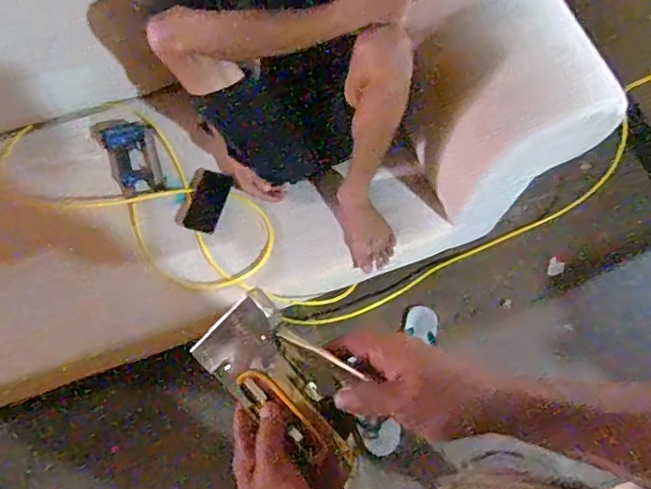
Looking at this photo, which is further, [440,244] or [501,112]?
[440,244]

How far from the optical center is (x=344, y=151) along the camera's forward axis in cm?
122.5

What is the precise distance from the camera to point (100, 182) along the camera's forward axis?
1.319m

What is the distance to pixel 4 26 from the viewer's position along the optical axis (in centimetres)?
128.1

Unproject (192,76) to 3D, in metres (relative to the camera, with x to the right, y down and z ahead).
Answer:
(-0.285, -0.358, 1.134)

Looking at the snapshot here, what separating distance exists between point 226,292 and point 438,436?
0.842 m

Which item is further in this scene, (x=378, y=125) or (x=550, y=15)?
(x=378, y=125)

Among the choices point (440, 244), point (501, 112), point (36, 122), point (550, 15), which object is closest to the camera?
point (550, 15)

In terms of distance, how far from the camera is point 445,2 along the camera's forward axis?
1.331 meters

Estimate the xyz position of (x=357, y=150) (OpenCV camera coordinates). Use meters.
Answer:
(0.074, -0.215, 1.215)

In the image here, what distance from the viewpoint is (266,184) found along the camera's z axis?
50.34 inches

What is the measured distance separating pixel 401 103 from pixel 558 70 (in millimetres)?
307

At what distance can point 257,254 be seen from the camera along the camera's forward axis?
49.07 inches

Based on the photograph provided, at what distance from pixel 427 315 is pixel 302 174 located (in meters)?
0.495

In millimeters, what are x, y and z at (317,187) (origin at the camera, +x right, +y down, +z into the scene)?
(-19, -135, 1271)

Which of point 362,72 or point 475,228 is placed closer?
point 362,72

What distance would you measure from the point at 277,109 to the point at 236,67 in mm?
126

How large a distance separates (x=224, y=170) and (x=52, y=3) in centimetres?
56.3

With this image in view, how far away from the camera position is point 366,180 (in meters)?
1.238

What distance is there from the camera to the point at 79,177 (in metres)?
1.322

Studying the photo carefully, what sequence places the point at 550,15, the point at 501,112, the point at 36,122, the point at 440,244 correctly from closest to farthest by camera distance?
the point at 550,15 < the point at 501,112 < the point at 440,244 < the point at 36,122

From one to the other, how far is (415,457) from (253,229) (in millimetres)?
892

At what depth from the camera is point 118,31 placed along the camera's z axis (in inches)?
51.43
